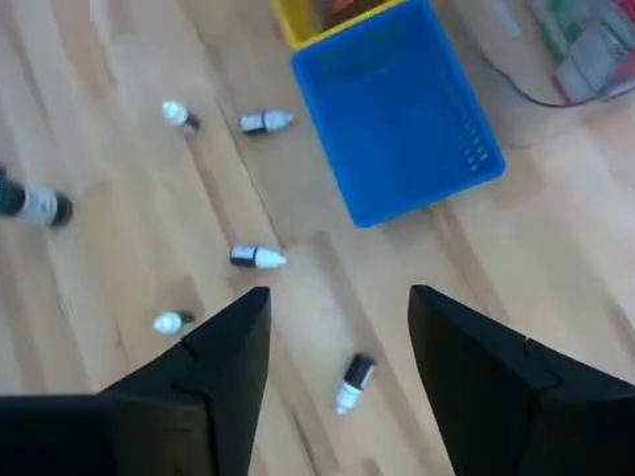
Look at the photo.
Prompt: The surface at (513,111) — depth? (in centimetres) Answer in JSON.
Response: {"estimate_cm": 35.7}

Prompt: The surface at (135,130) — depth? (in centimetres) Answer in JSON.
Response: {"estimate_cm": 42.6}

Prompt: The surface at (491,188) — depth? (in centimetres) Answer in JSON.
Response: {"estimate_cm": 35.2}

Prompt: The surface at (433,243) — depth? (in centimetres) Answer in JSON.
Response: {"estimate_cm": 35.6}

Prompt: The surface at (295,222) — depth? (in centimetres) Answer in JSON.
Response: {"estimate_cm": 38.2}

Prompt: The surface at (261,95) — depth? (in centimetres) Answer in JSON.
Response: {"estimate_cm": 40.4}

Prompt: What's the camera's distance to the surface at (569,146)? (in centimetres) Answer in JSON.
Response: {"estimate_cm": 34.5}

